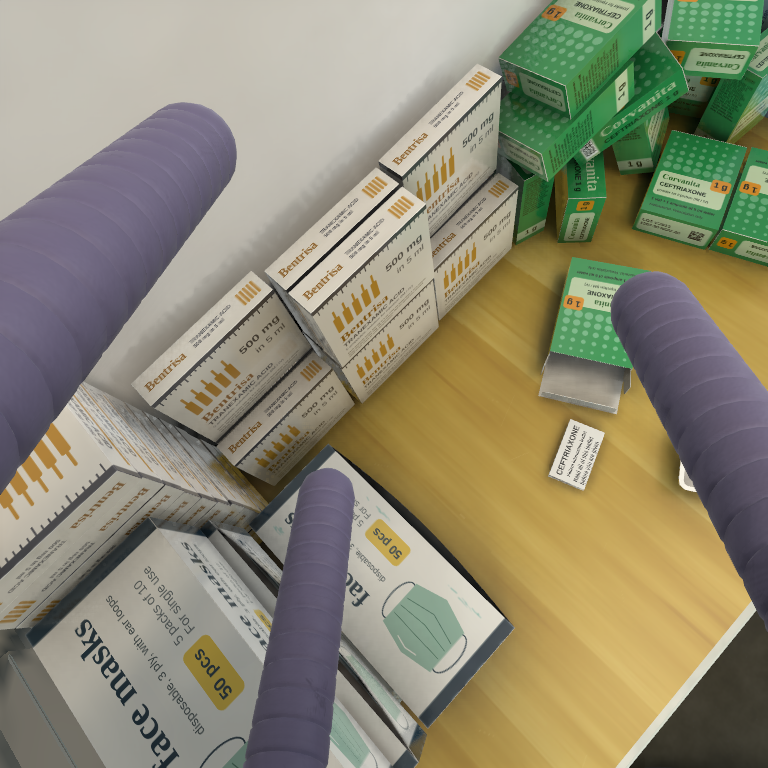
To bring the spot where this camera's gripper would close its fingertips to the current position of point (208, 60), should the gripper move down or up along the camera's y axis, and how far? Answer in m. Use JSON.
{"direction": "up", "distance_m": 0.143}

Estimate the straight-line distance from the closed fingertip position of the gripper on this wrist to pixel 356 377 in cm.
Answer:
33.0

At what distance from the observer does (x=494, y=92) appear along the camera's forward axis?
39.5 centimetres

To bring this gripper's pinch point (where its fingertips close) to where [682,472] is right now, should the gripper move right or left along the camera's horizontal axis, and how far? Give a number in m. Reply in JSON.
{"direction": "right", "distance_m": 0.230}

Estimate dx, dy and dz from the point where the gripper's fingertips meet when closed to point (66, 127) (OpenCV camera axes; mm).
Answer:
(-141, -98, 106)

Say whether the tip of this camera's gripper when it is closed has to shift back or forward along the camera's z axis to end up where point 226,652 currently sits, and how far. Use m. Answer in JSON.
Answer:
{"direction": "forward", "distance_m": 0.143}

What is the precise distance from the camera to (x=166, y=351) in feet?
1.161

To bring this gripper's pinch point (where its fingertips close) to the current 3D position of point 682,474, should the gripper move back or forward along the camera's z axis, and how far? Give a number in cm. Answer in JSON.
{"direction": "forward", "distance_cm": 29.7}

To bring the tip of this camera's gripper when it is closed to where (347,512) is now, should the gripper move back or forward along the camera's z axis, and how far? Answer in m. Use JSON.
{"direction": "forward", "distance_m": 0.018}

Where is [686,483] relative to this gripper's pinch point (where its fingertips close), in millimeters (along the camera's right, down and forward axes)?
(236, 93, 303)

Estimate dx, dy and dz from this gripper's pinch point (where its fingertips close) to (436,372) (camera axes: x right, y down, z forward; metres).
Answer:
(0.046, 0.004, 0.380)

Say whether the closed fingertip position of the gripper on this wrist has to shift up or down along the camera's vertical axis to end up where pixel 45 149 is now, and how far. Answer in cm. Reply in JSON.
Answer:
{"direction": "up", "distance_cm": 8.8}

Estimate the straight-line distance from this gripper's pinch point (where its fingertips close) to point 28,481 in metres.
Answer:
0.227

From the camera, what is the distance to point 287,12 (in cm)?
28.7

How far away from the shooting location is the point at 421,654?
387 millimetres

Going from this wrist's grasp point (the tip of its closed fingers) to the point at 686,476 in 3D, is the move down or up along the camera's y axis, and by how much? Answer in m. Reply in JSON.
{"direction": "down", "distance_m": 0.087}

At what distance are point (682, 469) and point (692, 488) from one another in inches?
0.61

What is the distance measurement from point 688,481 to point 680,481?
13 mm

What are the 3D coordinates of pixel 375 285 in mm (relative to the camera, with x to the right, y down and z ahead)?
(-6, -67, 385)
